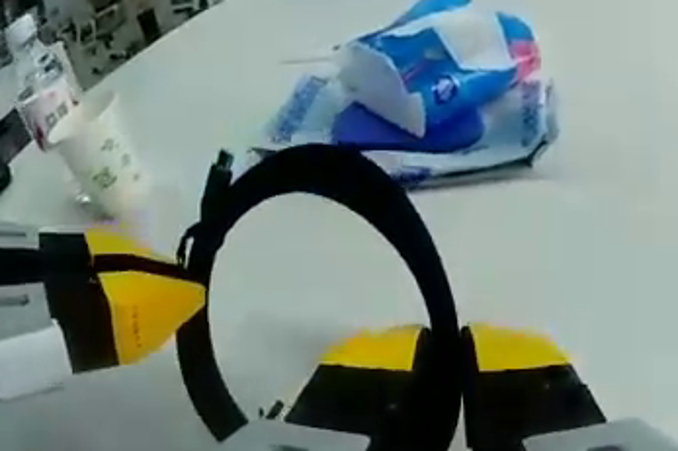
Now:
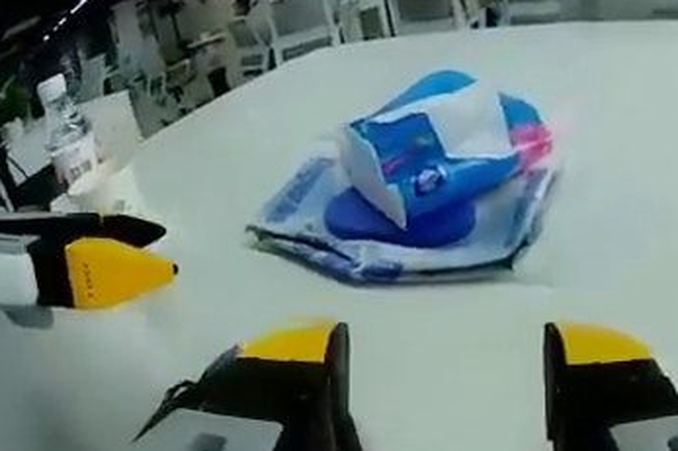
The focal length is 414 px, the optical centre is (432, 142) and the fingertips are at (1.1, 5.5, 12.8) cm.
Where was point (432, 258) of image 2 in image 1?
[456, 161]
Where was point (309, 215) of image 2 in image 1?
[316, 131]
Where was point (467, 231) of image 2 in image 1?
[478, 137]
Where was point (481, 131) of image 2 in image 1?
[486, 45]
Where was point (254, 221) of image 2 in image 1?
[258, 142]
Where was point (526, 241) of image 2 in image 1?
[545, 141]
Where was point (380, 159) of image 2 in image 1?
[399, 70]
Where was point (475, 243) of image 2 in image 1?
[491, 146]
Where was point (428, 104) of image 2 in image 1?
[434, 20]
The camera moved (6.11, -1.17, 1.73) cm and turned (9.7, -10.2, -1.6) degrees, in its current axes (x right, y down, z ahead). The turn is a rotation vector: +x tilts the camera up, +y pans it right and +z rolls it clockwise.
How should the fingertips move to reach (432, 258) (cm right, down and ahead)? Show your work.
Match in image 1: (456, 161)
Lens distortion: small
With the camera's turn undone = (456, 161) rotated by (-9.7, 10.2, 1.6) degrees = (532, 236)
Parallax in x = 532 − 432 = 100 px
Pixels from centre = 532 − 432 = 100 px
Depth = (focal length × move right − pixels from centre × move ahead) / parallax = (414 × 6.11 − 100 × 1.73) / 100 = (2529.54 − 173) / 100 = 2356.54 / 100 = 23.6 cm
Right of the camera ≈ 0.0 cm
Down from the camera ≈ 6.8 cm
Offset = (right, down, depth) − fingertips = (0.0, 6.8, 23.6) − (1.1, 5.5, 12.8) = (-1.1, 1.3, 10.8) cm
Would closing now pinch that exact spot? no
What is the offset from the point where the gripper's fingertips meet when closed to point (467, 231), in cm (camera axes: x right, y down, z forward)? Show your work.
Match in image 1: (478, 137)
Lens distortion: small
With the camera's turn undone = (478, 137) rotated by (-9.7, 10.2, 1.6) degrees = (555, 211)
Parallax in x = 555 − 467 = 88 px
Pixels from centre = 555 − 432 = 123 px
Depth = (focal length × move right − pixels from centre × move ahead) / parallax = (414 × 6.11 − 123 × 1.73) / 88 = (2529.54 − 212.79) / 88 = 2316.75 / 88 = 26.3 cm
Right of the camera = (x − centre x) × depth / focal length = (467 − 432) × 26.3 / 414 = 2.2 cm
Down from the camera = (y − centre y) × depth / focal length = (231 − 142) × 26.3 / 414 = 5.7 cm
Offset = (right, down, depth) − fingertips = (2.2, 5.7, 26.3) − (1.1, 5.5, 12.8) = (1.1, 0.2, 13.5) cm
Would closing now pinch that exact spot? no
